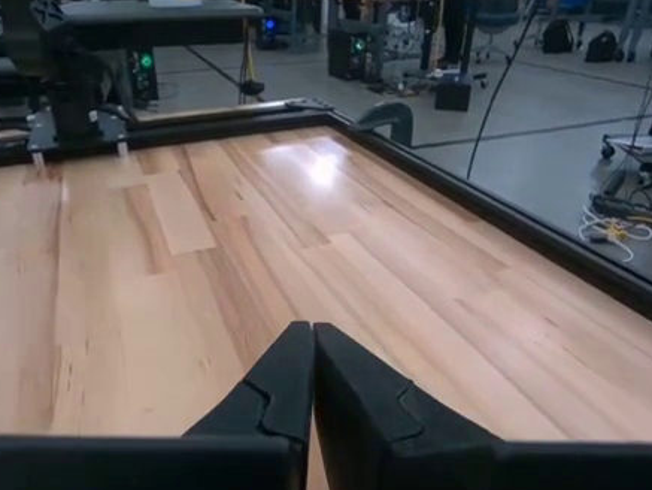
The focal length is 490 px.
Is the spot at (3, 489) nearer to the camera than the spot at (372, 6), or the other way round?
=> spot at (3, 489)
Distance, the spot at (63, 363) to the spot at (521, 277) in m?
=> 0.348
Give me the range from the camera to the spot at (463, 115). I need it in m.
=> 3.610
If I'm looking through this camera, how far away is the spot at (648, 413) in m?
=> 0.289
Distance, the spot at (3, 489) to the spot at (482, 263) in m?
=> 0.425
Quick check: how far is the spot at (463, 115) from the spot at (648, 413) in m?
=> 3.559
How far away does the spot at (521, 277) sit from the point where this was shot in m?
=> 0.411
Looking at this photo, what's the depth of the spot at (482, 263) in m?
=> 0.428
